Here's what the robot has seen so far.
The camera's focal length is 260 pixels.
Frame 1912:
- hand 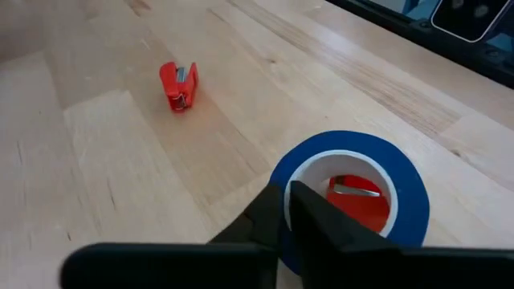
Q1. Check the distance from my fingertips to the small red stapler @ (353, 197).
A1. Roughly 3.2 cm.

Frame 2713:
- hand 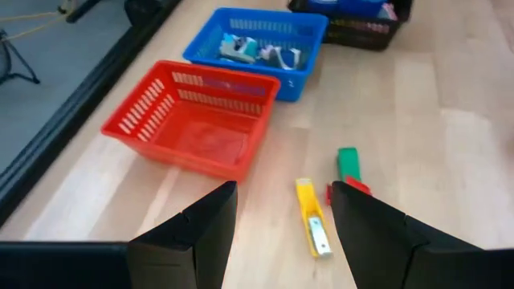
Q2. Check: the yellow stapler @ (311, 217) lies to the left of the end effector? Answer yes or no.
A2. no

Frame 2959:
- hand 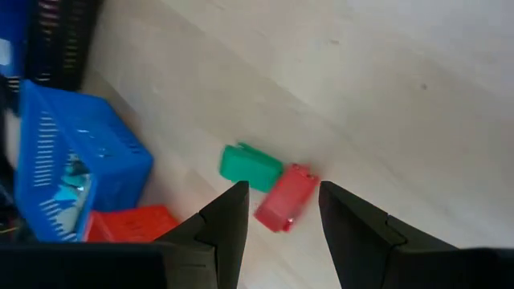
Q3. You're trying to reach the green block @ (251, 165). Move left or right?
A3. It's left for the green block @ (251, 165).

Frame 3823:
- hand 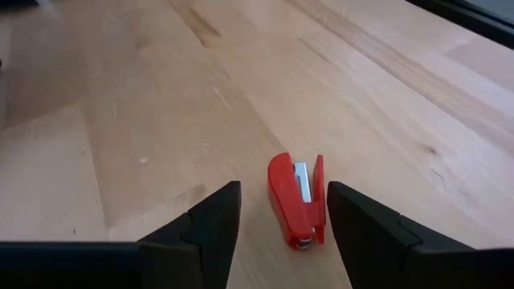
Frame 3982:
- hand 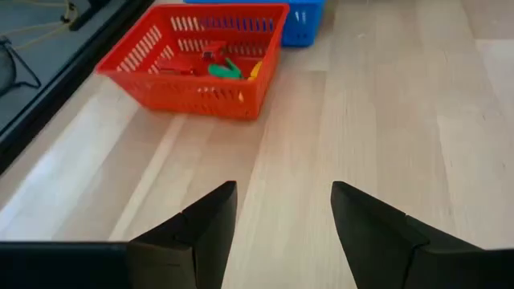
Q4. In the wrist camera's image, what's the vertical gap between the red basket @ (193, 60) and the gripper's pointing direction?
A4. Move 4.7 cm up.

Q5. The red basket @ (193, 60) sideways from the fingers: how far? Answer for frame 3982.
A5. About 8.8 cm to the left, I think.

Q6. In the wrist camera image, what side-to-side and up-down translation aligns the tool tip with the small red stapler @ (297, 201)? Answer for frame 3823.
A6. 0.5 cm to the right and 0.3 cm down, roughly.

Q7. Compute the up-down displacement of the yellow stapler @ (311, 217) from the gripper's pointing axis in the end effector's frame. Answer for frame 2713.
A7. Offset is 8.7 cm down.

